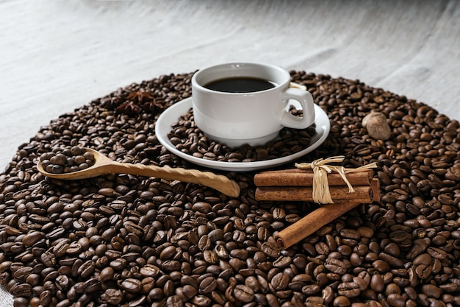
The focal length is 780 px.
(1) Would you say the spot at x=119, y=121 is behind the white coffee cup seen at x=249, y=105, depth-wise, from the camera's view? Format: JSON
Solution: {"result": true}
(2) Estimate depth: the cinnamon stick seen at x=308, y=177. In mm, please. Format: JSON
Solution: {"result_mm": 588}
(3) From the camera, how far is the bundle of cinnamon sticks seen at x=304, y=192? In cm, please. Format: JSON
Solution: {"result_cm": 58.9}
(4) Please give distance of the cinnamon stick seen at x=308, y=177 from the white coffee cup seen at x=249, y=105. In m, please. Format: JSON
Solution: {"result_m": 0.082}
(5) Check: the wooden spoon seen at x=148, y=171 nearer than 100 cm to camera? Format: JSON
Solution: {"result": true}
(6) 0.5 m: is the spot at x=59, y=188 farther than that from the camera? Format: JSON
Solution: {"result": true}
